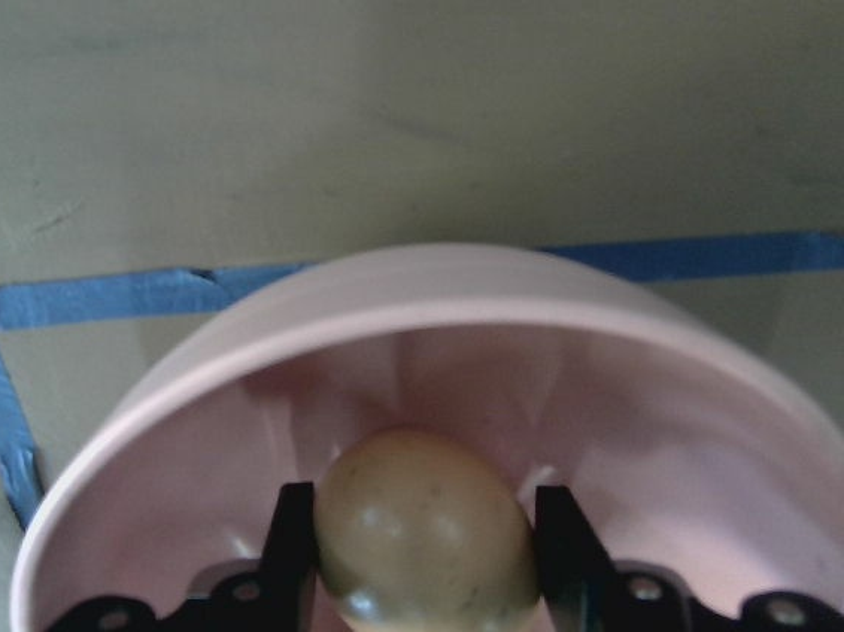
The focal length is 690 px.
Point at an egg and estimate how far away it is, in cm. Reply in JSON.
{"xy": [424, 535], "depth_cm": 12.7}
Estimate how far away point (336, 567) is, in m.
0.130
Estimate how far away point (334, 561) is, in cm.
13.1
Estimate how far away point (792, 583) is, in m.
0.121
